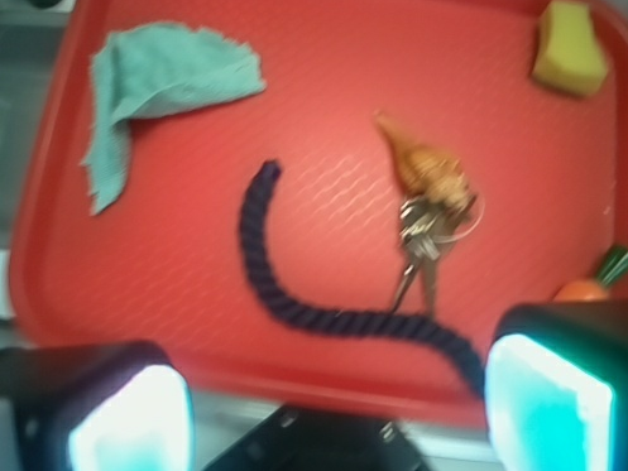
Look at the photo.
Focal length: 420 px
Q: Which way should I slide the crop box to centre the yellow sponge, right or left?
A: right
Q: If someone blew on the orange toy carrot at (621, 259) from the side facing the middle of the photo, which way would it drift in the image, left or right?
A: right
